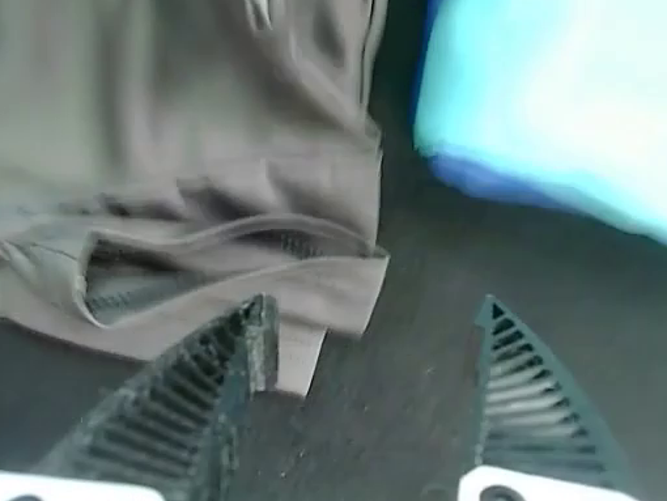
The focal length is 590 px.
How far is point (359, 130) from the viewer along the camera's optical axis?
212 mm

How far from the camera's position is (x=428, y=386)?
0.242 meters

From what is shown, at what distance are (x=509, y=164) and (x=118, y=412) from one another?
13.4 cm

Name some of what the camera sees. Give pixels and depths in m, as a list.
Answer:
- grey sleeve (211,275): 0.207 m
- cyan shirt (577,59): 0.184 m

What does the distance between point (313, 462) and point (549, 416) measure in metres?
0.158

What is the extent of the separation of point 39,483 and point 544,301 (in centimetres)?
20.7

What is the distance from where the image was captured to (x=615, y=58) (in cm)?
18.7

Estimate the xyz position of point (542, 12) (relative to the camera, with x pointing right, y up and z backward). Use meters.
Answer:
(0.063, 0.073, -0.183)

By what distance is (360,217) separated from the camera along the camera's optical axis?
22.1cm

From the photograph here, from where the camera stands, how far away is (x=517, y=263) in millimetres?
240

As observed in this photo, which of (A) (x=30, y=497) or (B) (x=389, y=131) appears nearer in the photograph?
(A) (x=30, y=497)

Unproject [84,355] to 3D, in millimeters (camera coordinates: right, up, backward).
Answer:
(-94, -39, -221)

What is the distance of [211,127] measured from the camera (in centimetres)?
21.1

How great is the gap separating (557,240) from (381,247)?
0.231 ft

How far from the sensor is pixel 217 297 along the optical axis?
0.207 metres

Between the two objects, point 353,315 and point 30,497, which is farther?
point 353,315

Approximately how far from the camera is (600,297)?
24.7 cm

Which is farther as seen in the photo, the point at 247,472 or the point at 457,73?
the point at 247,472
